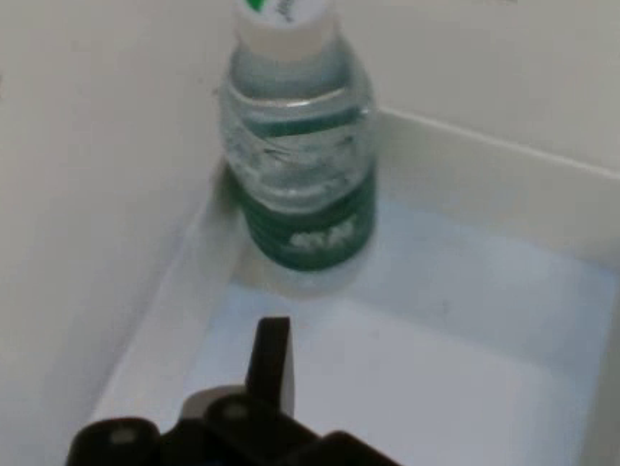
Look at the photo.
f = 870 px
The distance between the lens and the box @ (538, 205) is 39.0 centimetres.
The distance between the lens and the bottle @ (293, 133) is 30.2 centimetres.
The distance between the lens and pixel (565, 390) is 38.9 centimetres.
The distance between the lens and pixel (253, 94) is 29.3 centimetres.
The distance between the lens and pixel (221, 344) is 41.2 centimetres.
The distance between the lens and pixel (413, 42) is 49.2 centimetres.
